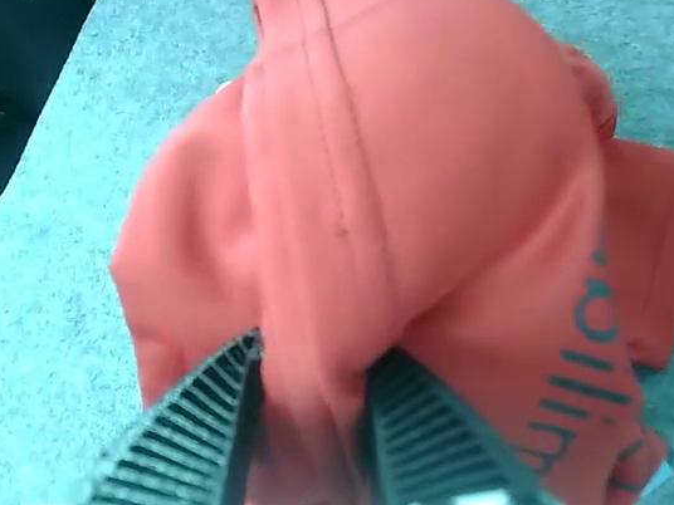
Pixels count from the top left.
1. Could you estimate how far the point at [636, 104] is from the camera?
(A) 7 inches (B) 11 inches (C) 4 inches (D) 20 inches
(B)
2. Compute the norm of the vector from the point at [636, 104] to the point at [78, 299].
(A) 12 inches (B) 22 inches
(A)
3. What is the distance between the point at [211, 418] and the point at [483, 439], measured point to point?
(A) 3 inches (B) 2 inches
(B)
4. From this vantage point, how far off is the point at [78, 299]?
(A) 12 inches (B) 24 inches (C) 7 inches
(A)
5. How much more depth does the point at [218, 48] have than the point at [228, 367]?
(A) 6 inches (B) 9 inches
(B)
